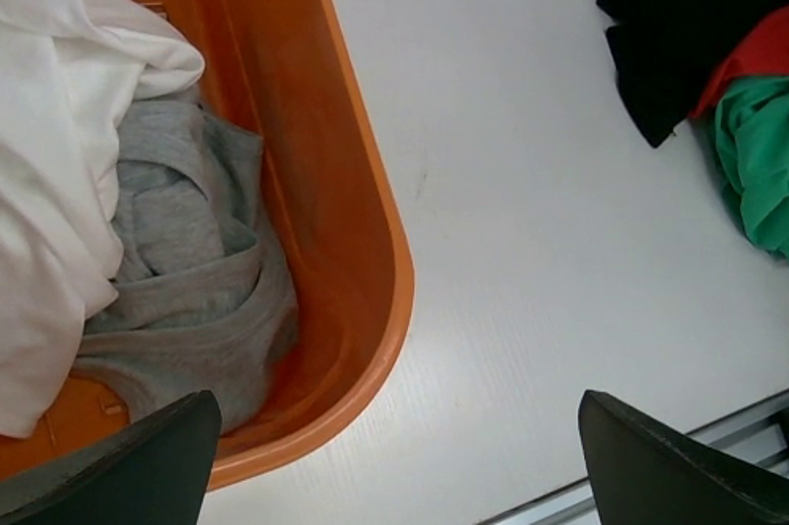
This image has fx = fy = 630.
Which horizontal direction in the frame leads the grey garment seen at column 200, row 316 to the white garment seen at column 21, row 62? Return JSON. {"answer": "left"}
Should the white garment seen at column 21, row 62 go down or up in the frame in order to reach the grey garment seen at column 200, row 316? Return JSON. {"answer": "down"}
